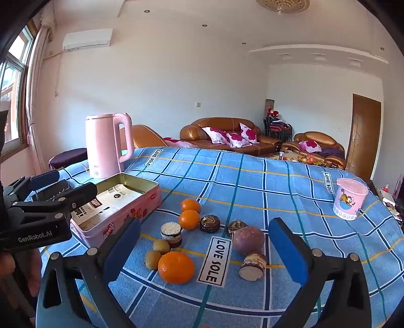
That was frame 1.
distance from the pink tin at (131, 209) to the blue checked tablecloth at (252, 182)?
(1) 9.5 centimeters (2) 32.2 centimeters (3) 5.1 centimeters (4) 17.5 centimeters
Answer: (2) 32.2 centimeters
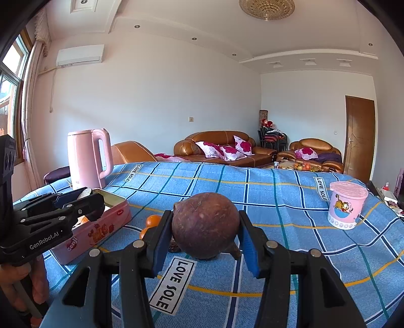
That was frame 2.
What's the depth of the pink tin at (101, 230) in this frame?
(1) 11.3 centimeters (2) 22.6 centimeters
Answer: (2) 22.6 centimeters
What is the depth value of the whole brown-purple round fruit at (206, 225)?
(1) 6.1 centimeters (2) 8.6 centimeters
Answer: (2) 8.6 centimeters
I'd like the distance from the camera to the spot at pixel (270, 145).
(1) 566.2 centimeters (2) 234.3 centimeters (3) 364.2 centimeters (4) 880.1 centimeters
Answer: (3) 364.2 centimeters
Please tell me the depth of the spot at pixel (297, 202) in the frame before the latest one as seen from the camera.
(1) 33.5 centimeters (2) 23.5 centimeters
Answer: (1) 33.5 centimeters
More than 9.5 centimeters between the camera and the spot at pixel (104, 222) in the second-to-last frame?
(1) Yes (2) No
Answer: (1) Yes
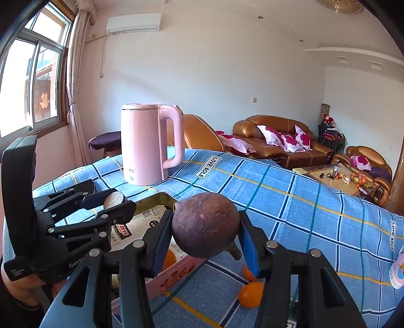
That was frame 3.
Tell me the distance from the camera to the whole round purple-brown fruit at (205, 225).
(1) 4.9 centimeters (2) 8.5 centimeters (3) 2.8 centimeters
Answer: (2) 8.5 centimeters
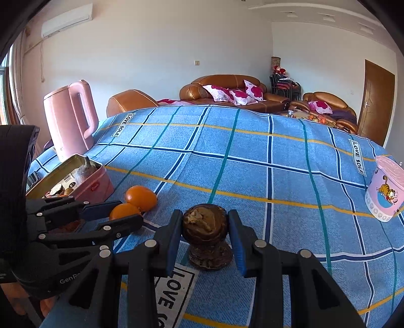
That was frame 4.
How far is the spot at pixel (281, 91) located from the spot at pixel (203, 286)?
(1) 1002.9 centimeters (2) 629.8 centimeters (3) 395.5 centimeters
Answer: (3) 395.5 centimeters
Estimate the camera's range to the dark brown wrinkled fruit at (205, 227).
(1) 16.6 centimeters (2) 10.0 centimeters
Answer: (2) 10.0 centimeters
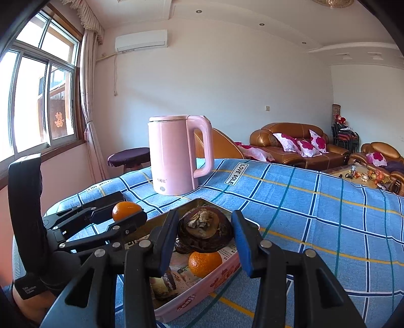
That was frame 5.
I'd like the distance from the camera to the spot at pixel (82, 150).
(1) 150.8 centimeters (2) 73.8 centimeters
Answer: (1) 150.8 centimeters
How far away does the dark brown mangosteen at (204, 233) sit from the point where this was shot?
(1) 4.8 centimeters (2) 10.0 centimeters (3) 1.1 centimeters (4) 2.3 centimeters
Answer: (2) 10.0 centimeters
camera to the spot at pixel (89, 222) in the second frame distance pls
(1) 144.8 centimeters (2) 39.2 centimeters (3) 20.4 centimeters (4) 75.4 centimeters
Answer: (3) 20.4 centimeters
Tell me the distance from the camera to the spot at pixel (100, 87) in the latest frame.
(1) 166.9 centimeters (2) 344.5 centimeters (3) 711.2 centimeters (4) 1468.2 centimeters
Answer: (1) 166.9 centimeters
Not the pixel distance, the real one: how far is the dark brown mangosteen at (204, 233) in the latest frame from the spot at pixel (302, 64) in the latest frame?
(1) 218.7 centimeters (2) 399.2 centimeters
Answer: (2) 399.2 centimeters
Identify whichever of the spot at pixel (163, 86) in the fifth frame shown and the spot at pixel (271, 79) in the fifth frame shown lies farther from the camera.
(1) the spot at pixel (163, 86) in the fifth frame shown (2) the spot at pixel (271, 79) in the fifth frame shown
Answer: (2) the spot at pixel (271, 79) in the fifth frame shown
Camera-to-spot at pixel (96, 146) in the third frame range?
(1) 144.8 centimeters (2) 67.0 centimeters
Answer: (1) 144.8 centimeters
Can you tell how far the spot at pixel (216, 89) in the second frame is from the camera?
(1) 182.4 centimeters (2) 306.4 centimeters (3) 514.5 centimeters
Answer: (2) 306.4 centimeters
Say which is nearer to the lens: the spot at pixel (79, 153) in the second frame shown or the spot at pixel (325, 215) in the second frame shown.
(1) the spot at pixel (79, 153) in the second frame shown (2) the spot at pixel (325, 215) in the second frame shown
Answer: (2) the spot at pixel (325, 215) in the second frame shown
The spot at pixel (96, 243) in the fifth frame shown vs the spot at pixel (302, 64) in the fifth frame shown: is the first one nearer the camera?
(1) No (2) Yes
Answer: (2) Yes
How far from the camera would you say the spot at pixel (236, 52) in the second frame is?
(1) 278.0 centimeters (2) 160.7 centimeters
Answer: (1) 278.0 centimeters
